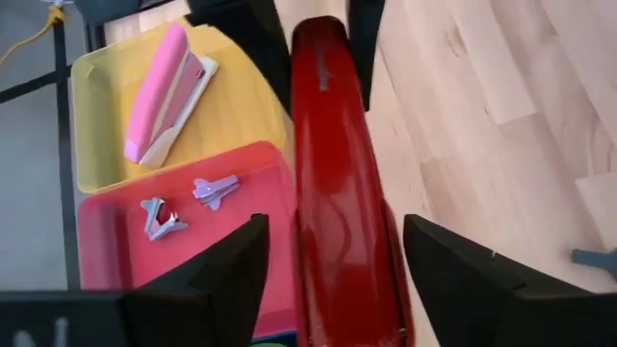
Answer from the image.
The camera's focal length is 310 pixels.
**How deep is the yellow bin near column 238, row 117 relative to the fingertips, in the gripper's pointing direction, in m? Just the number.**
0.316

